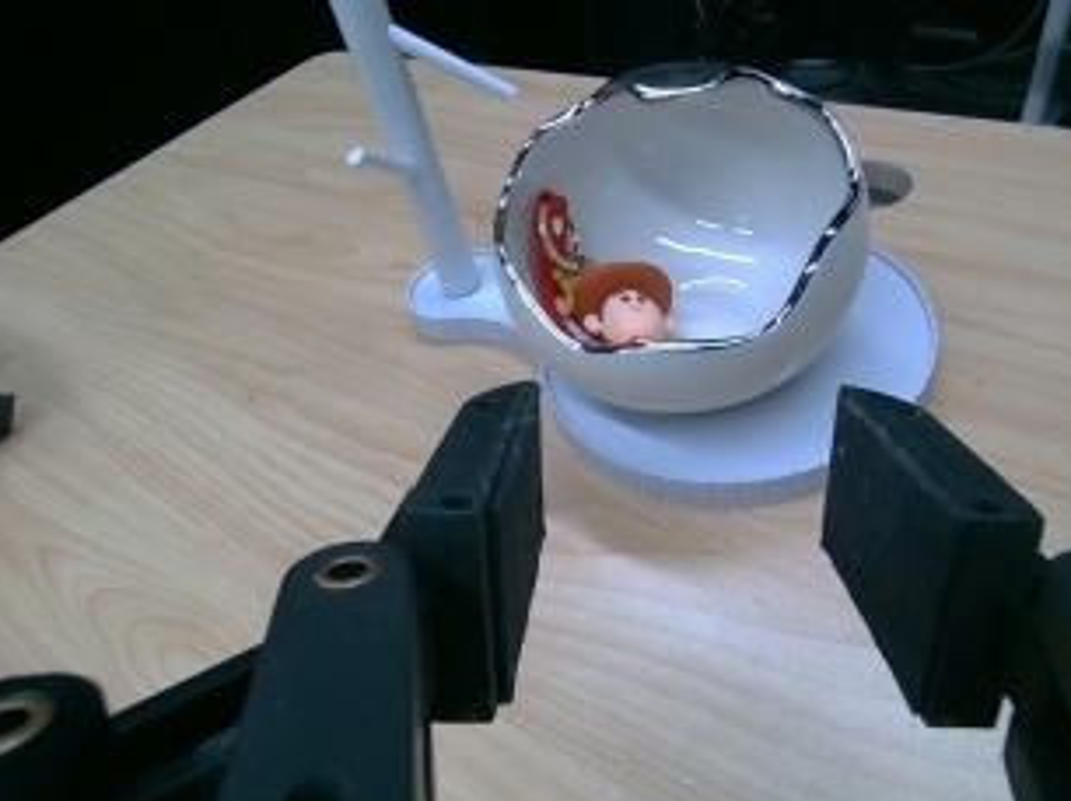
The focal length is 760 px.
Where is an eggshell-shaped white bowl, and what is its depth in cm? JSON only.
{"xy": [701, 166], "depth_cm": 32.2}
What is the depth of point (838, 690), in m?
0.231
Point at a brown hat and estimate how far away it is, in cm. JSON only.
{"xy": [607, 278], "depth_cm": 30.2}
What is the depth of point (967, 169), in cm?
40.7
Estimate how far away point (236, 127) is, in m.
0.613
